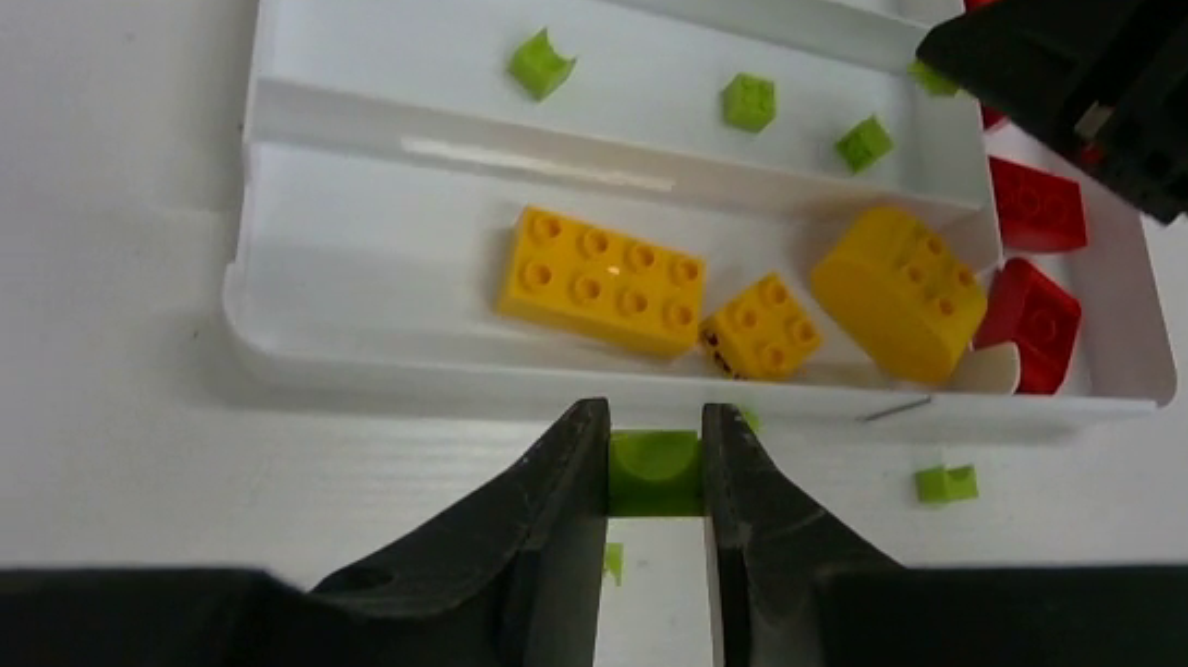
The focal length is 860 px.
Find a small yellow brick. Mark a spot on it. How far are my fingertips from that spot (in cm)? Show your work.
Where the fingertips would meet: at (668, 421), depth ~ 14.9 cm
Small yellow brick: at (578, 277), depth ~ 26.4 cm
Forward = object depth - fingertip depth = 26.4 - 14.9 = 11.5 cm
Right of the fingertips ~ -3.2 cm
Down from the fingertips ~ -3.2 cm
Straight-line distance = sqrt(forward**2 + right**2 + down**2) = sqrt(11.5**2 + (-3.2)**2 + (-3.2)**2) = 12.4 cm
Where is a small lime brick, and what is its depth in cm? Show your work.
Location: (748, 99)
Edges: (748, 75), (748, 131)
Span in the image = 131 - 75 = 56 px
True span ~ 2.1 cm
Distance = focal length * true span / span in the image = 860 * 2.1 / 56 = 32.2 cm
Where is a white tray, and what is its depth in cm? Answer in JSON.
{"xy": [399, 153], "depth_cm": 27.1}
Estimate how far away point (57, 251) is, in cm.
22.8
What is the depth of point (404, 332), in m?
0.260
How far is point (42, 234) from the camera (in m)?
0.228
